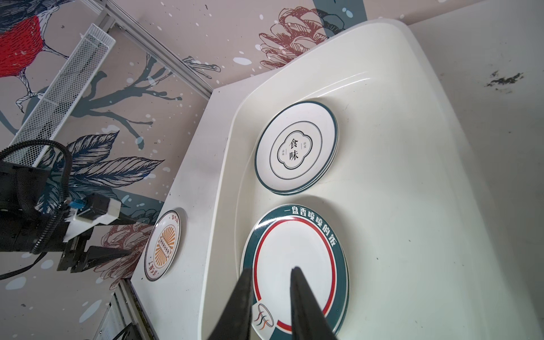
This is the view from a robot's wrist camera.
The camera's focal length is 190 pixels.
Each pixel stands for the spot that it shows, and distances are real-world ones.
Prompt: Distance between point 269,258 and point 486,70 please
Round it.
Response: ~0.39 metres

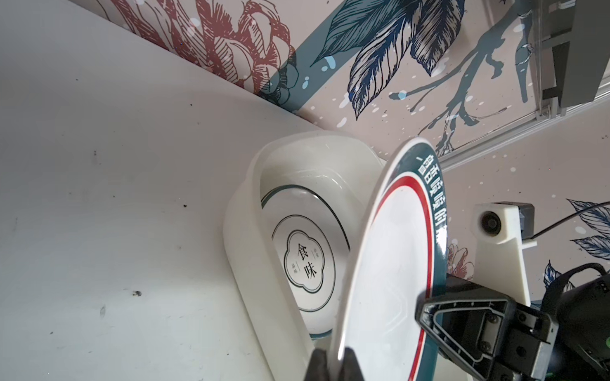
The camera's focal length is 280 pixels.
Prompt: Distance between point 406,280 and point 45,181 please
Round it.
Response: ~0.27 metres

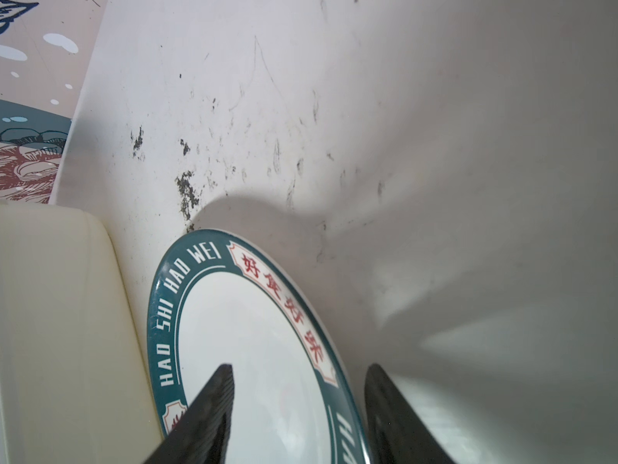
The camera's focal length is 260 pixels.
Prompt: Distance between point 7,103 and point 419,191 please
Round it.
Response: ~0.49 metres

